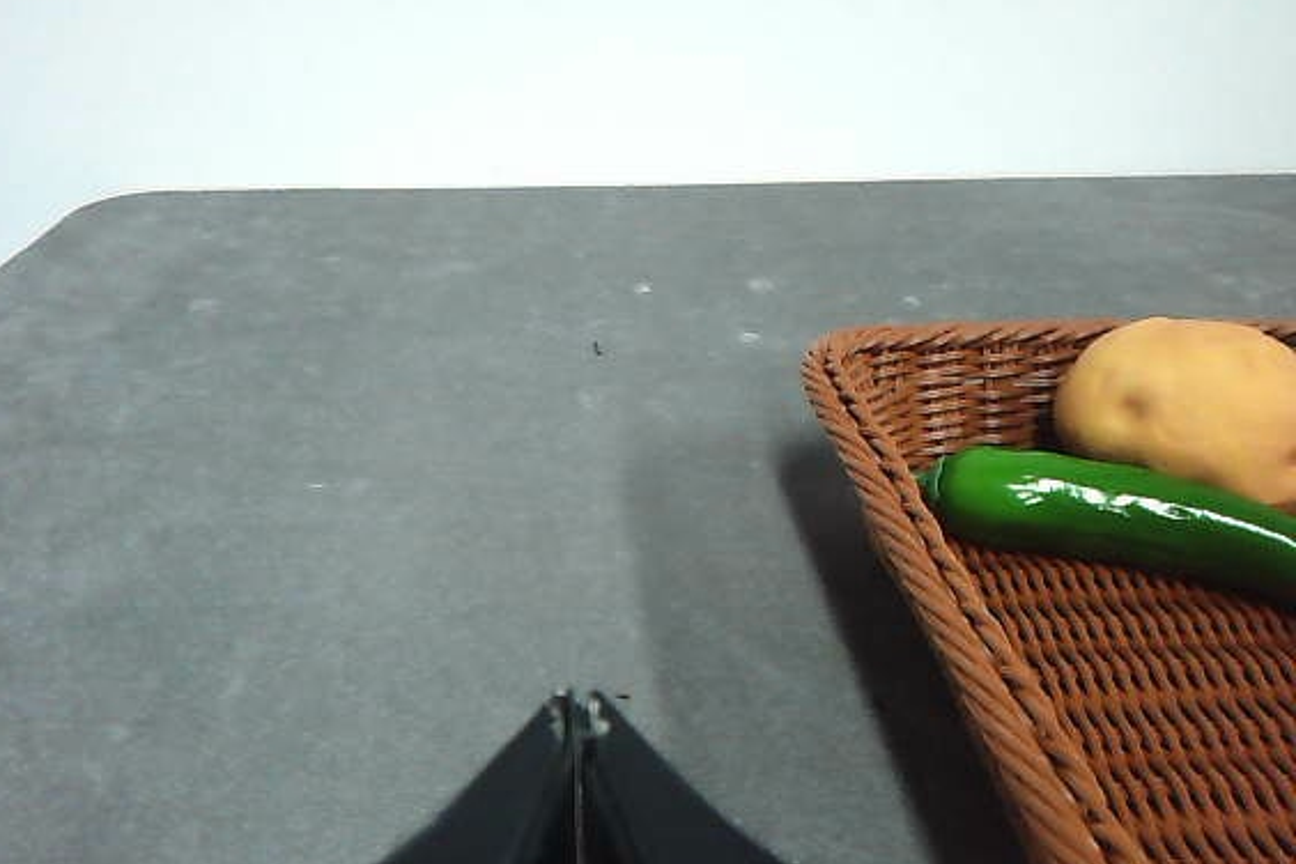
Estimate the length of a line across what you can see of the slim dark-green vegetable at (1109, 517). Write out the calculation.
Actual size ≈ 3.0 cm
Endpoints: (1101, 560), (1120, 466)
Size in pixels = √((1120 - 1101)² + (560 - 466)²) = 96 px
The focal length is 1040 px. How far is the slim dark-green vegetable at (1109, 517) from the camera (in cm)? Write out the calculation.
Distance from the camera = focal length · actual size / size in pixels = 1040 · 3.0 / 96 = 32.5 cm
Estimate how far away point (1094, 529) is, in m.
0.325
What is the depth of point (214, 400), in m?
0.469
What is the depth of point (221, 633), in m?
0.333
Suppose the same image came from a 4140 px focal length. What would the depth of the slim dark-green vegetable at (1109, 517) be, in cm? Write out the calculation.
Distance from the camera = focal length · actual size / size in pixels = 4140 · 3.0 / 96 = 129.4 cm
